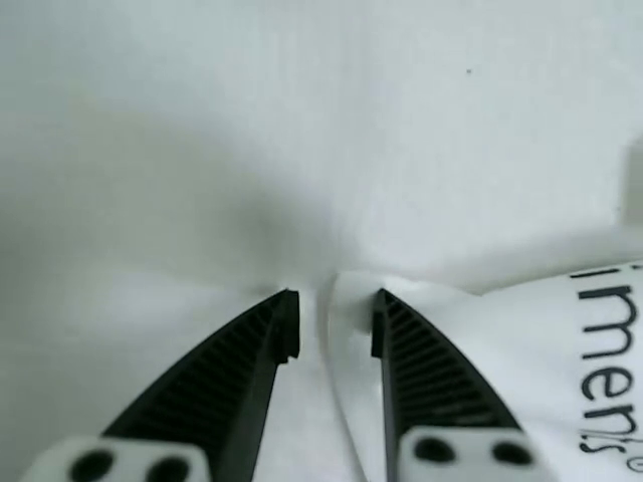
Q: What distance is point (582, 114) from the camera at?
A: 12.3cm
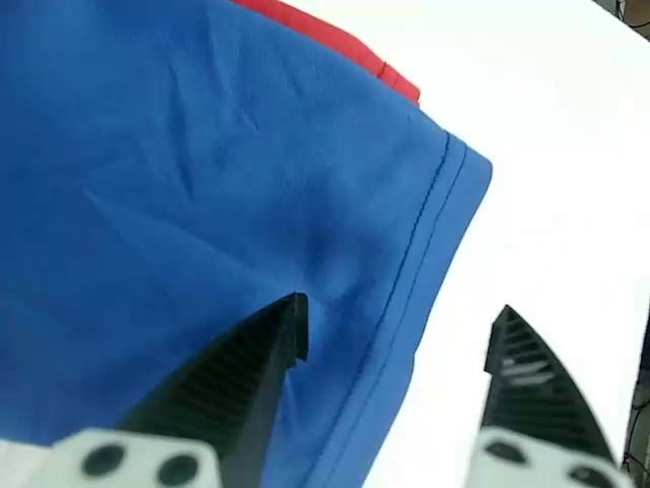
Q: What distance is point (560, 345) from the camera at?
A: 29.8cm
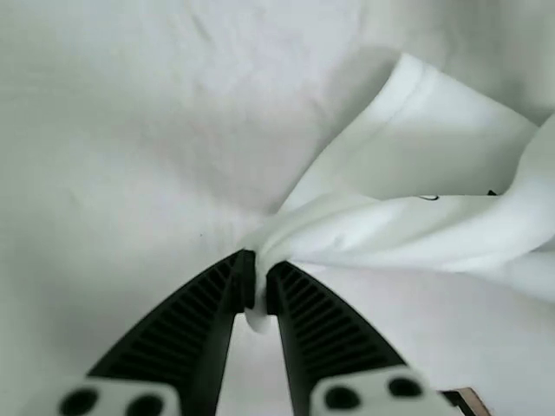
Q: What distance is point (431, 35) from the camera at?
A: 17.8cm
